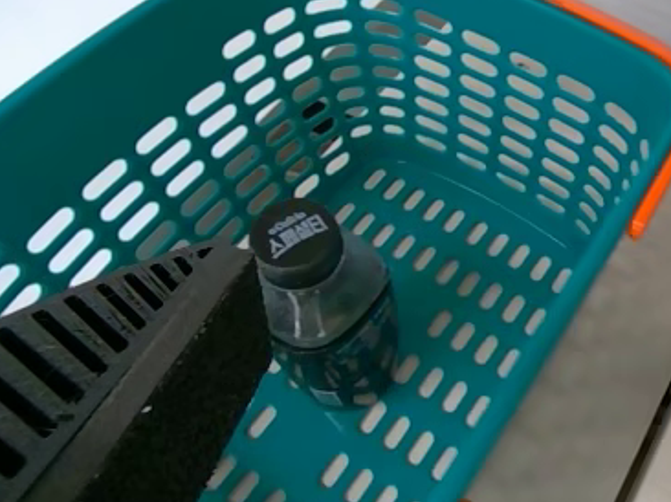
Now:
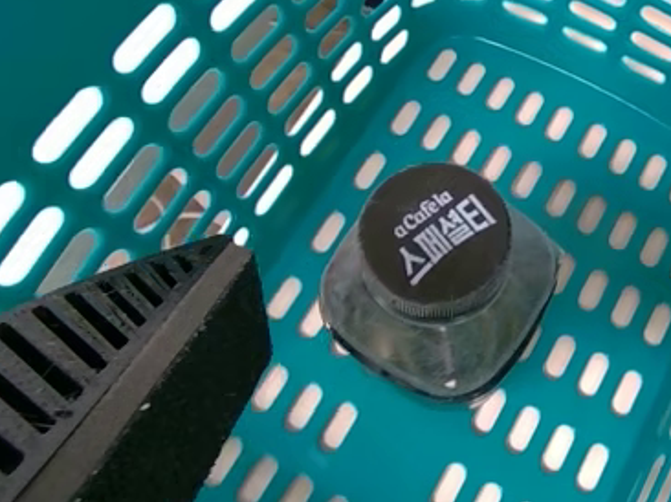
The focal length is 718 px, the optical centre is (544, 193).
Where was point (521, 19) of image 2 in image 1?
[429, 148]
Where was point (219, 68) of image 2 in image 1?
[203, 160]
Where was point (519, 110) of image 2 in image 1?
[426, 211]
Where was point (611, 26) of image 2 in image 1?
[485, 151]
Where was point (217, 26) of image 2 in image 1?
[203, 134]
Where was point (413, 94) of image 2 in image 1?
[350, 198]
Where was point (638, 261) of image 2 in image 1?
[500, 317]
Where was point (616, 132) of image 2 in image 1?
[495, 228]
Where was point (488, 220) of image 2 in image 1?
[324, 227]
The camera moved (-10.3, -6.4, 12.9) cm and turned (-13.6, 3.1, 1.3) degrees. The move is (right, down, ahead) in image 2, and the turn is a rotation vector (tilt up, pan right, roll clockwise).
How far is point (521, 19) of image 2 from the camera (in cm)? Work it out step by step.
Match in image 1: (429, 148)
Lens distortion: small
Corrected for the turn = (429, 148) rotated by (13.6, -3.1, -1.3) degrees = (379, -27)
Parallax in x = 379 - 521 = -142 px
Pixels from centre = 379 - 544 = -165 px
Depth = (focal length * move right - pixels from centre * move ahead) / parallax = (718 * (-10.3) - (-165) * 12.9) / (-142) = (-7395.4 - (-2128.5)) / (-142) = -5266.9 / (-142) = 37.1 cm
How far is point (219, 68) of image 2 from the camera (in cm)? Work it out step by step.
Match in image 1: (203, 160)
Lens distortion: small
Corrected for the turn = (203, 160) rotated by (13.6, -3.1, -1.3) degrees = (136, -11)
Parallax in x = 136 - 219 = -83 px
Pixels from centre = 136 - 544 = -408 px
Depth = (focal length * move right - pixels from centre * move ahead) / parallax = (718 * (-10.3) - (-408) * 12.9) / (-83) = (-7395.4 - (-5263.2)) / (-83) = -2132.2 / (-83) = 25.7 cm
